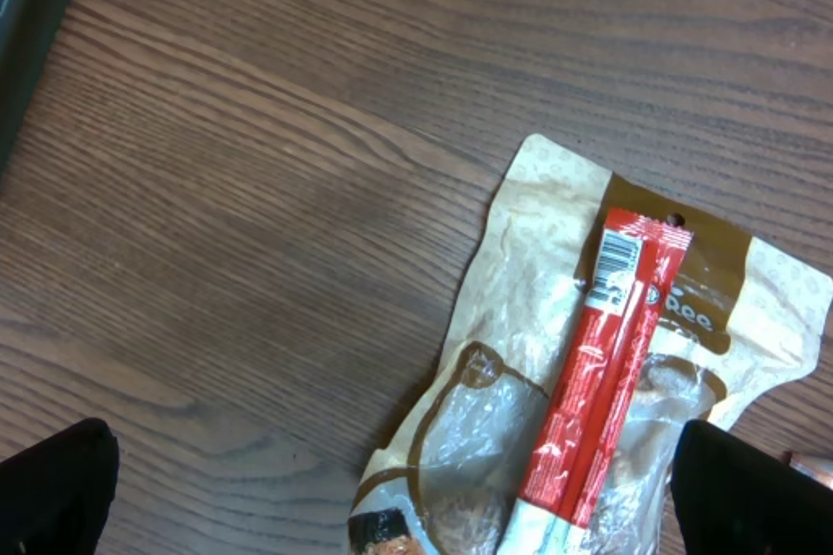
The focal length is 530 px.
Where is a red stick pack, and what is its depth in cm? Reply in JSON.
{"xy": [643, 245], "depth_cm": 21.2}
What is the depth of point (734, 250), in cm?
23.6
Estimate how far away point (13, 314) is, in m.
0.266
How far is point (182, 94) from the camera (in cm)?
26.2
